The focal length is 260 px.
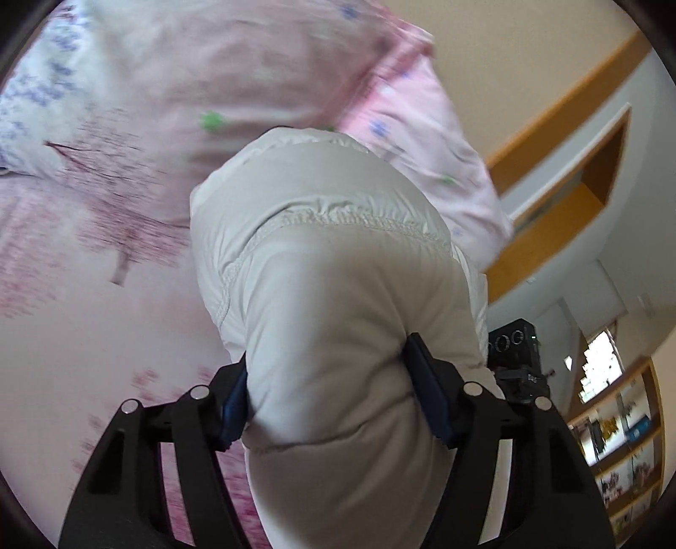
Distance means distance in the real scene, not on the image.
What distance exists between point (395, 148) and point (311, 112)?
4.92 inches

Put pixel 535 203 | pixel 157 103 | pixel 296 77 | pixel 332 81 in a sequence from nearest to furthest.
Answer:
pixel 157 103
pixel 296 77
pixel 332 81
pixel 535 203

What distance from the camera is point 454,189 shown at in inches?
14.50

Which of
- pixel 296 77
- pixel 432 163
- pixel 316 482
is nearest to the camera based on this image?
pixel 316 482

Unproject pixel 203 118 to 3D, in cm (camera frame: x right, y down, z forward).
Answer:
(-12.1, -14.5, 18.3)

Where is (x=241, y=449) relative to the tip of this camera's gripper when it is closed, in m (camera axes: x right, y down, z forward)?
(-0.064, 0.083, 0.009)

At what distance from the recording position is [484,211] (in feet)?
1.327

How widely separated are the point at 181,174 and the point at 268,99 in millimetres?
115

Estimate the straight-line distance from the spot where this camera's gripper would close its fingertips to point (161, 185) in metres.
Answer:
0.210

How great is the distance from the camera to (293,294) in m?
0.089

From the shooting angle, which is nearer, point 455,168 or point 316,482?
point 316,482

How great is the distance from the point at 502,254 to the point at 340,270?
6.330ft

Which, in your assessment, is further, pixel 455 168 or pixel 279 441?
pixel 455 168

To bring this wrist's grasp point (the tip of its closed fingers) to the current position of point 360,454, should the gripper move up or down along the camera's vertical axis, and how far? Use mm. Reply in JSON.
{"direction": "down", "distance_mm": 25}

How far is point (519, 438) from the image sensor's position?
5.9 cm

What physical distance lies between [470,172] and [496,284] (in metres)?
1.591

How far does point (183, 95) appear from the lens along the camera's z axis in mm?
158

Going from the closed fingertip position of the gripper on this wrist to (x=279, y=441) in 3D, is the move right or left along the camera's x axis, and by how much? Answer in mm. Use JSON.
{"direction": "left", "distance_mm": 19}

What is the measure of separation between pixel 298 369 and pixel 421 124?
339 mm

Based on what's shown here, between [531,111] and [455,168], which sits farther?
[531,111]

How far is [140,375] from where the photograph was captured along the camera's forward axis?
5.56 inches

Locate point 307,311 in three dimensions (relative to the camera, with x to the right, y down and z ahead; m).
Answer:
(-0.010, 0.012, 0.087)

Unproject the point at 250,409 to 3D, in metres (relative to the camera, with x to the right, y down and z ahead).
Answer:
(-0.031, 0.048, 0.082)

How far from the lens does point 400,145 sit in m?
0.316

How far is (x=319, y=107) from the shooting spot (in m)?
0.267

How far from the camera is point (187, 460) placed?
45mm
